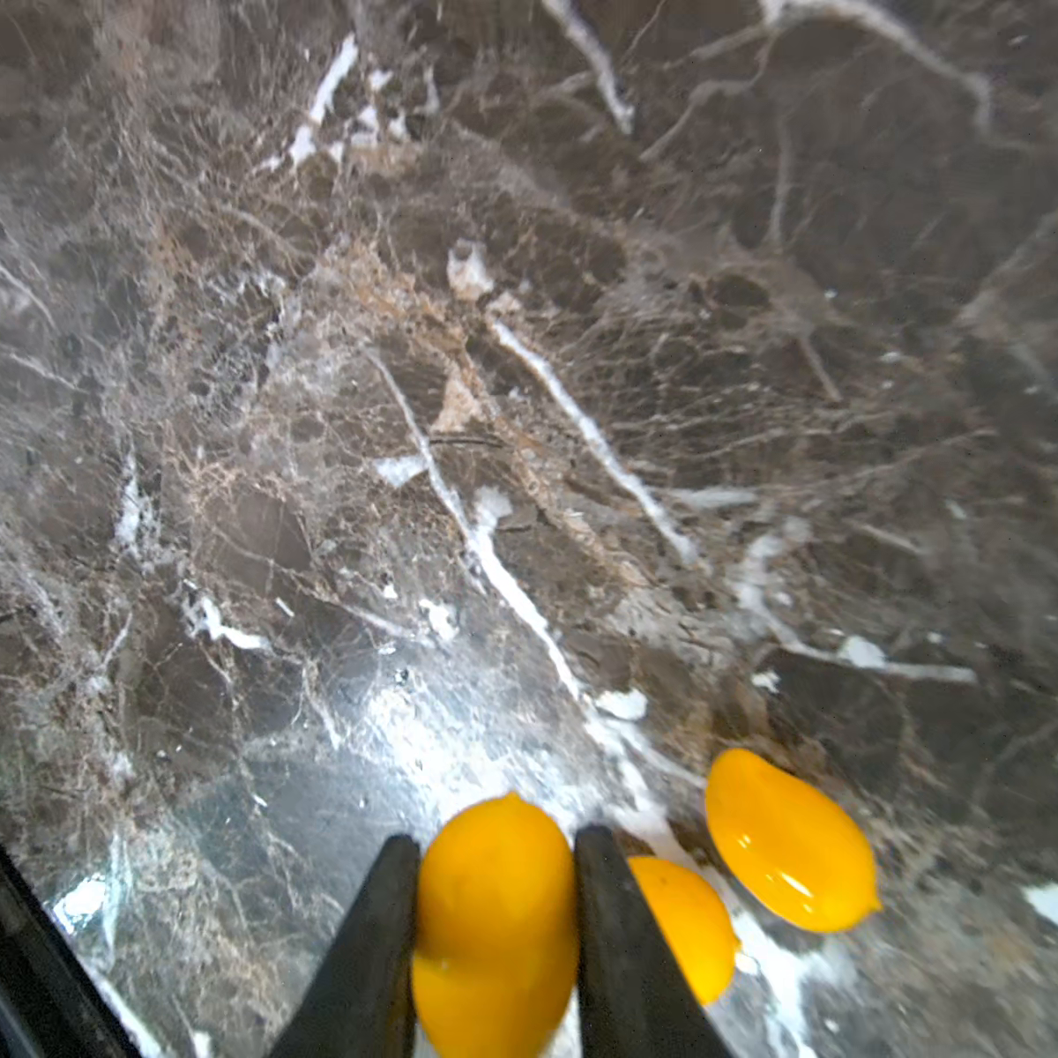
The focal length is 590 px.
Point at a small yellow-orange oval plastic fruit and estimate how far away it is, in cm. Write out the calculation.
Position in the image: (796, 850)
Edge pixels: (745, 885), (831, 800)
Size in the image = sqrt((831 - 745)^2 + (885 - 800)^2) = 121 px
Actual size: about 2.6 cm
Distance from the camera = focal length * actual size / size in the image = 590 * 2.6 / 121 = 12.7 cm
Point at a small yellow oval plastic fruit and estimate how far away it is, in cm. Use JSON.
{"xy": [690, 916], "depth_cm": 13.3}
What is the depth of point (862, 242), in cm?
14.8
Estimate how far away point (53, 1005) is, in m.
0.204
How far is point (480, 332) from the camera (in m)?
0.168
